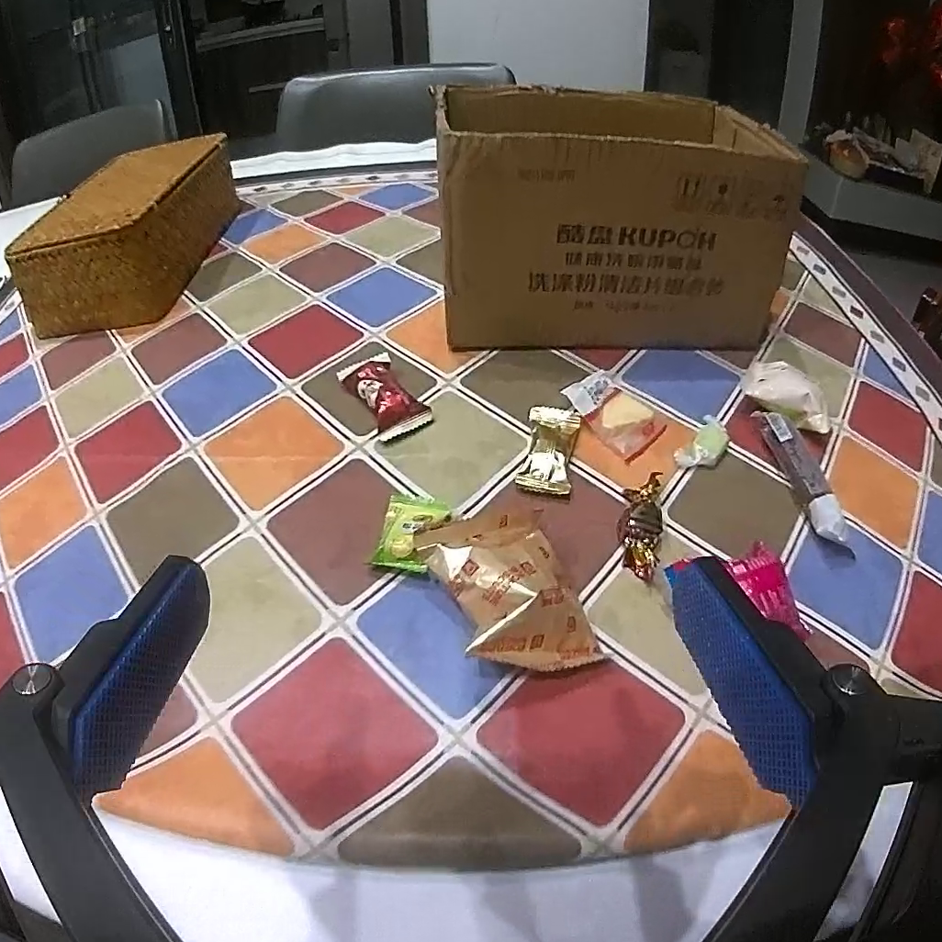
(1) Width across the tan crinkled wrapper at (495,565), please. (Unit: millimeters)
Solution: 41 mm
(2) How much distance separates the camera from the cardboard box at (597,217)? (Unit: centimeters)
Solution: 30.6 cm
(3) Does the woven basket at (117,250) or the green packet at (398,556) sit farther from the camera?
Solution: The woven basket
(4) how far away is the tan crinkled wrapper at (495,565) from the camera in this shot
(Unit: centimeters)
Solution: 22.0 cm
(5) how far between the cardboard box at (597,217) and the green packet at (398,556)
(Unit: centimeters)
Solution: 21.6 cm
